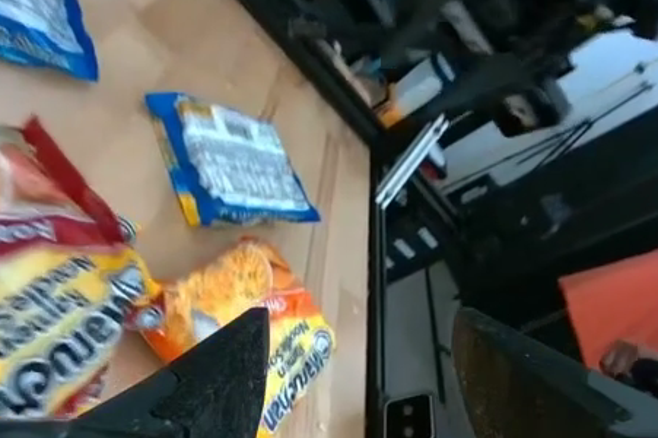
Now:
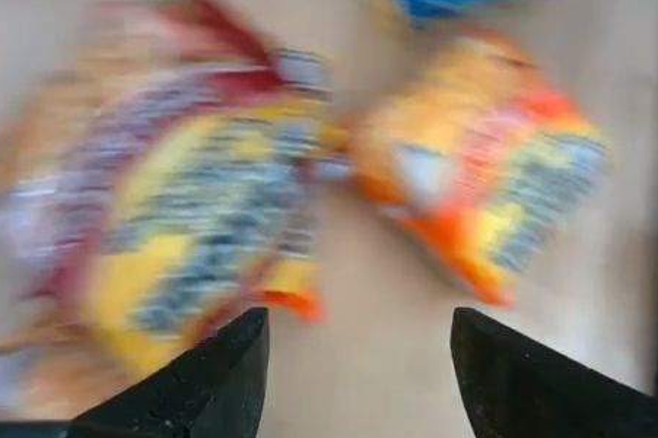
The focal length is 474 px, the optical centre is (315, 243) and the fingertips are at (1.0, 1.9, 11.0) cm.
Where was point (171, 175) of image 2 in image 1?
out of view
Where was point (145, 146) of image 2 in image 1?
out of view
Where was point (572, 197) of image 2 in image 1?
[311, 373]
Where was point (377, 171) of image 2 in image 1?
[174, 331]
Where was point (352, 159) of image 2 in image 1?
[163, 314]
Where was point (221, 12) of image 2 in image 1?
[62, 168]
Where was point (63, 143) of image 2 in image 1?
out of view
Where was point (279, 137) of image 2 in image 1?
[107, 280]
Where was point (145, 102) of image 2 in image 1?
out of view
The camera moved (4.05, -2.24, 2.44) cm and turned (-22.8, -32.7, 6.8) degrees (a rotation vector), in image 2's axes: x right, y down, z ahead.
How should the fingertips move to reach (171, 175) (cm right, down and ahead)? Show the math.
In image 1: out of view, so can't triangulate
Depth ≈ 15.3 cm
Right of the camera = (x - centre x) × depth / focal length = (171 - 315) × 15.3 / 474 = -4.6 cm
Down from the camera = (y - centre y) × depth / focal length = (175 - 243) × 15.3 / 474 = -2.2 cm
Offset = (right, down, depth) - fingertips = (-4.6, -2.2, 15.3) - (1.0, 1.9, 11.0) = (-5.6, -4.1, 4.3) cm
Between the fingers? no
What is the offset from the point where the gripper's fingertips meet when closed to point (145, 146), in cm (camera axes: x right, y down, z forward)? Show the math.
In image 1: out of view, so can't triangulate
Depth ≈ 15.4 cm
Right of the camera = (x - centre x) × depth / focal length = (145 - 315) × 15.4 / 474 = -5.5 cm
Down from the camera = (y - centre y) × depth / focal length = (146 - 243) × 15.4 / 474 = -3.2 cm
Offset = (right, down, depth) - fingertips = (-5.5, -3.2, 15.4) - (1.0, 1.9, 11.0) = (-6.5, -5.1, 4.4) cm
Between the fingers? no
